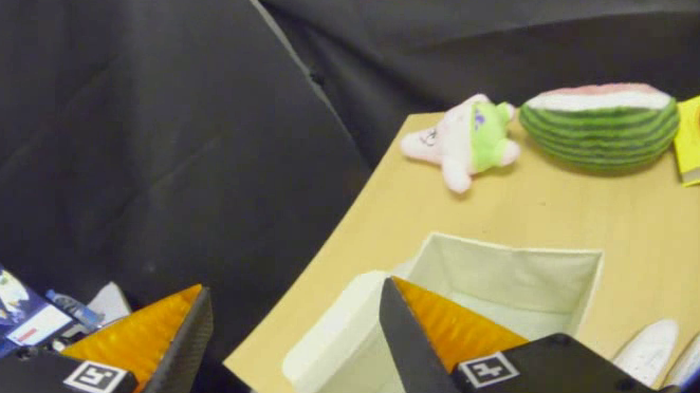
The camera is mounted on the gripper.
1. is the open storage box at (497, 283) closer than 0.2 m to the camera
no
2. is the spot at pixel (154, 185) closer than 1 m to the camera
yes
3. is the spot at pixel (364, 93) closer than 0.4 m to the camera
no
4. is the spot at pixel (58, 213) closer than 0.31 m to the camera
no
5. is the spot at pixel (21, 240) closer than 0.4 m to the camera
no
